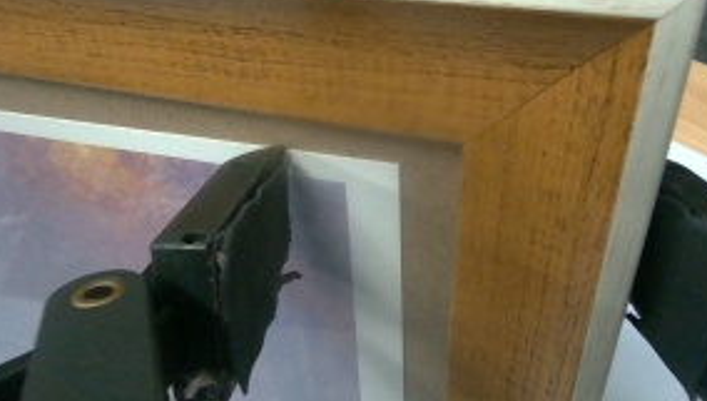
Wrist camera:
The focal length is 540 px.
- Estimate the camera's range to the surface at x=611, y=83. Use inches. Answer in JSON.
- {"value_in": 2.3}
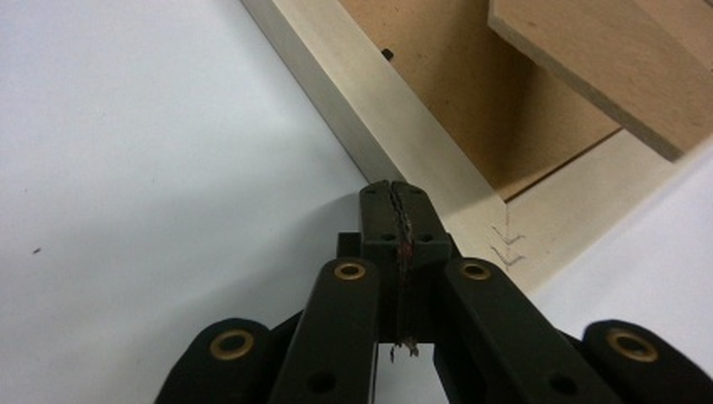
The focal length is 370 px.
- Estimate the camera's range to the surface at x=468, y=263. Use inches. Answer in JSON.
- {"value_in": 2.9}
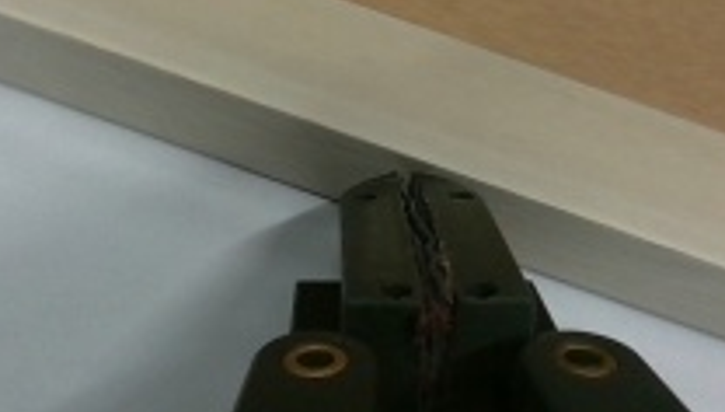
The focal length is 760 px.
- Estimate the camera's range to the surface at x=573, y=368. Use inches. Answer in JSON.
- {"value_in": 2.8}
